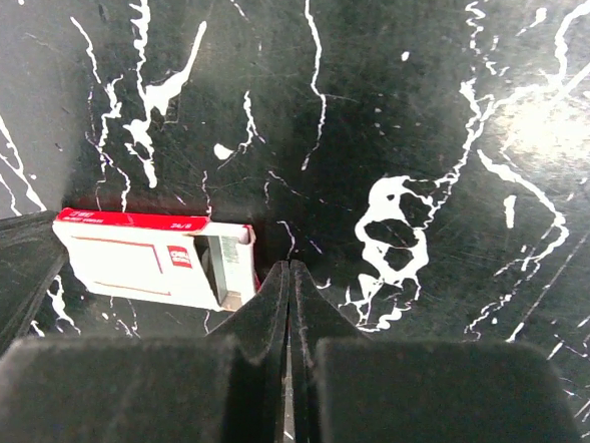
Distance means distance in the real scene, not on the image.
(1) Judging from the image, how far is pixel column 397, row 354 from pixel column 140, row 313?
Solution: about 0.191 m
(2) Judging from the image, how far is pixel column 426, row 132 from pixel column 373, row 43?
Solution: about 0.028 m
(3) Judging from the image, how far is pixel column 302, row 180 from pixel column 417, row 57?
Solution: about 0.050 m
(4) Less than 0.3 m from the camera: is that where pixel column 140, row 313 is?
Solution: yes
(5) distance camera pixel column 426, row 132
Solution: about 0.109 m
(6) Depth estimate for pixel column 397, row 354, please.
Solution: about 0.033 m
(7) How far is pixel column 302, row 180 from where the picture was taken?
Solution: about 0.128 m
